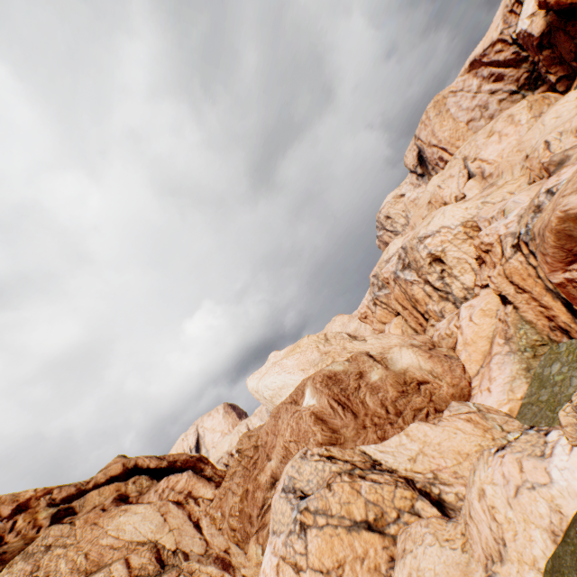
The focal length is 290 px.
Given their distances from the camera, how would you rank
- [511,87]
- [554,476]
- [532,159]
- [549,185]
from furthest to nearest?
[511,87], [532,159], [549,185], [554,476]

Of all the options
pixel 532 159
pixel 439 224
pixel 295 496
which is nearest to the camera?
pixel 295 496

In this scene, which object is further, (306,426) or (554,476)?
(306,426)

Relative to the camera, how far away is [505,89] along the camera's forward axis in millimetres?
65438

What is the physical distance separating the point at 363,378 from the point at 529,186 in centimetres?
2854

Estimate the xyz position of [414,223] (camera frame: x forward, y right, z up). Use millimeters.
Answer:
(67938, 29617, 15392)

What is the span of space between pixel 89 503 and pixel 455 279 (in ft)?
156

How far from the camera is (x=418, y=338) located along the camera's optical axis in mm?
36062

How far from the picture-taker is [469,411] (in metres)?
22.2

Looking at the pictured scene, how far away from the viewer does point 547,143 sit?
29391mm

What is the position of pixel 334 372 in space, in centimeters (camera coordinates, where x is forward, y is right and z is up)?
(2570, 414, -751)

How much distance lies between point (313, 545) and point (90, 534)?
1647cm

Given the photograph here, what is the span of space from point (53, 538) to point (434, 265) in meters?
47.2

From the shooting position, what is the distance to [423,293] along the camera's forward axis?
4347 centimetres

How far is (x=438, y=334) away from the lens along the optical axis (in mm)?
33750

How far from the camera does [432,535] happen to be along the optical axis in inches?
503

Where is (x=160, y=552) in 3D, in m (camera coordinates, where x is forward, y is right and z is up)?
(19.75, -8.73, -18.05)

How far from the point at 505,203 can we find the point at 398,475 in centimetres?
3069

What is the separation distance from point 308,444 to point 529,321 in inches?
778

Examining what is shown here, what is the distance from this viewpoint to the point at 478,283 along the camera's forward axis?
1248 inches

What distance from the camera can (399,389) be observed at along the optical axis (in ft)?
79.9

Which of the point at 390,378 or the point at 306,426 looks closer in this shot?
the point at 306,426
